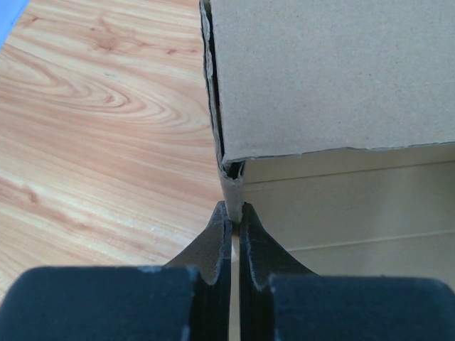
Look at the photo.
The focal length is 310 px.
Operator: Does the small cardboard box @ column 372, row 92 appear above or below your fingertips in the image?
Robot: In the image, the small cardboard box @ column 372, row 92 is above the fingertips.
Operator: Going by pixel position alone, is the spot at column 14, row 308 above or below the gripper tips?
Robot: The spot at column 14, row 308 appears below the gripper tips in the photo.
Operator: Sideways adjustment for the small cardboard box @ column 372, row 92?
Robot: Relative to the jaws, the side-to-side position of the small cardboard box @ column 372, row 92 is 4.0 centimeters to the right.
